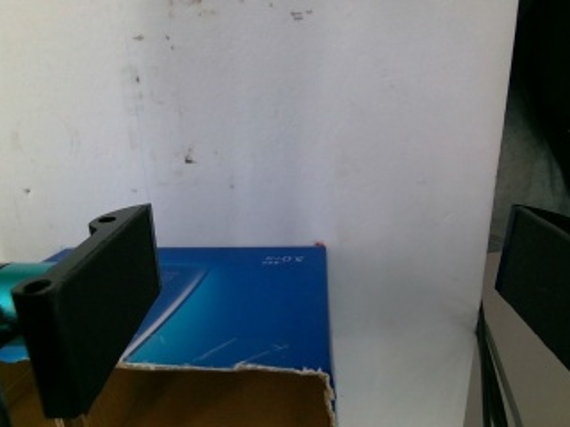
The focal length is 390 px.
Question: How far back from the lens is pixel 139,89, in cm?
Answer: Around 32.0 centimeters.

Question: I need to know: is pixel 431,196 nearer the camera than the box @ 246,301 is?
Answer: no

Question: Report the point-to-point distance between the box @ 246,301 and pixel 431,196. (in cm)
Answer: 18.1 centimeters

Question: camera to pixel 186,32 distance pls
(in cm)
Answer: 30.4 centimeters or so.

